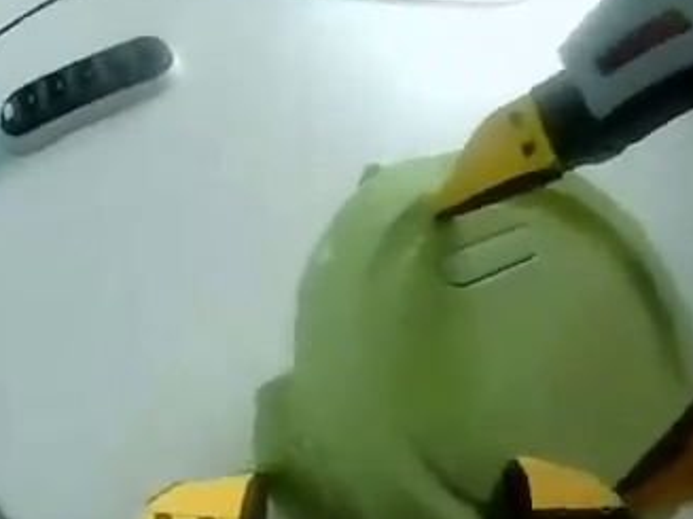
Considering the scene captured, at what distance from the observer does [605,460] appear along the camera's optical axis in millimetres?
117

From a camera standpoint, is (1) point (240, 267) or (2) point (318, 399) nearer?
(2) point (318, 399)

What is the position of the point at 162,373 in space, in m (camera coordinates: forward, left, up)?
(0.178, 0.080, -0.048)

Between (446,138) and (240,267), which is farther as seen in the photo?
(446,138)

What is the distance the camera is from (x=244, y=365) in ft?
0.61

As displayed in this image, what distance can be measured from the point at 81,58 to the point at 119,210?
15.1cm

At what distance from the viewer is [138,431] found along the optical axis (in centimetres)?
16.4

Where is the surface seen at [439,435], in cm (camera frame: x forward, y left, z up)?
(11.6, -2.6, -4.9)

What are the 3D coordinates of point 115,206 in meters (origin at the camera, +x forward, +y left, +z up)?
(0.211, 0.120, 0.029)

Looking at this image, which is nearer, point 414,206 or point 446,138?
point 414,206

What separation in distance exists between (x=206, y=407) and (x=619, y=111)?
17.9 centimetres

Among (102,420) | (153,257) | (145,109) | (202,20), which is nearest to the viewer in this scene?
(102,420)

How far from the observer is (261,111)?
259 millimetres

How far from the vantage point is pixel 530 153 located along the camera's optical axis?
0.11 meters

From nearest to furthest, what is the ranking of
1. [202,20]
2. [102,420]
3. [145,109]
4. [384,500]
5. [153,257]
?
[384,500]
[102,420]
[153,257]
[145,109]
[202,20]

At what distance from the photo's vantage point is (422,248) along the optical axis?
139mm

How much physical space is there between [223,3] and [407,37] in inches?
5.98

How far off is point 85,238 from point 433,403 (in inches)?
7.21

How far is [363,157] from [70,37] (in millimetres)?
255

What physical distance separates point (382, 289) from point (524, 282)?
0.05 metres

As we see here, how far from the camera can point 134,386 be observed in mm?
173

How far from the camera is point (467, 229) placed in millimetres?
147

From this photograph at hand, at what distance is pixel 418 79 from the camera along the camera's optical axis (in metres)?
0.30
